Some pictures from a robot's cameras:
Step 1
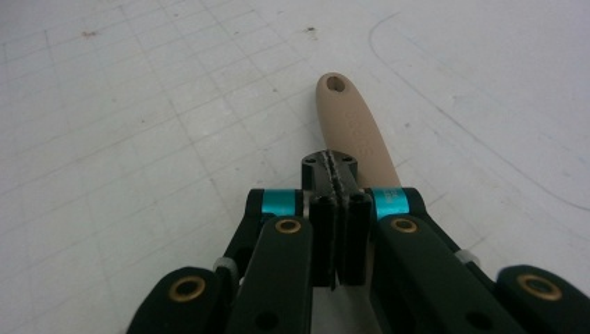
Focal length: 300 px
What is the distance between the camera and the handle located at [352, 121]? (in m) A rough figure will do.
0.10 m

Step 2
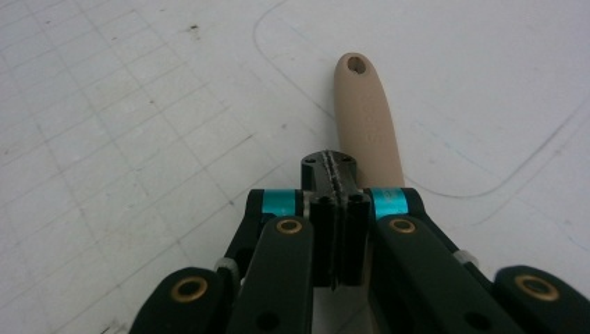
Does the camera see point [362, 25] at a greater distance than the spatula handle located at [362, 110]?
yes

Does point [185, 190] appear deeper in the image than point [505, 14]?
no

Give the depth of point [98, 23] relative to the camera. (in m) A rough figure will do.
0.17 m

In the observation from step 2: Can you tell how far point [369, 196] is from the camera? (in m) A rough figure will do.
0.08 m

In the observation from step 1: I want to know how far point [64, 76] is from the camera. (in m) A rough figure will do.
0.17 m

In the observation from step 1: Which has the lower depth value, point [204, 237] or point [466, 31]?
point [204, 237]

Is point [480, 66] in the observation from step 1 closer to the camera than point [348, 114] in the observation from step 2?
no

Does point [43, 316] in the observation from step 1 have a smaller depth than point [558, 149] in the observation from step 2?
yes

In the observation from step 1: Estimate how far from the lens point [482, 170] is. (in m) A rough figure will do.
0.12 m

